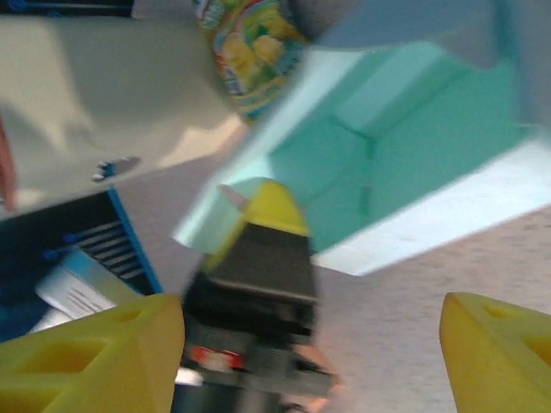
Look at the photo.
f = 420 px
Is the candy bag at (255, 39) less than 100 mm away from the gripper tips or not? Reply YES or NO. NO
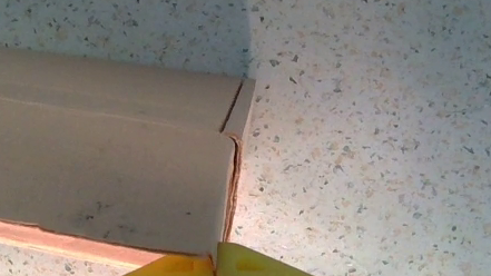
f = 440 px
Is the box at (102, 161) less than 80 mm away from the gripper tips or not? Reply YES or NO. YES
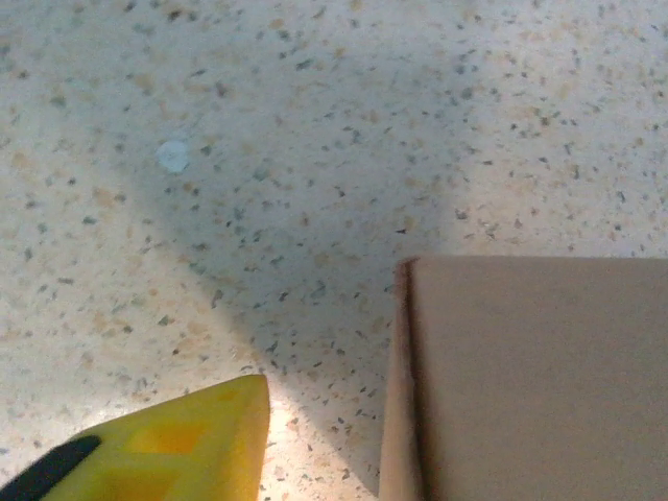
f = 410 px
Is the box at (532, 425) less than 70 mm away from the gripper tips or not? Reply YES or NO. YES
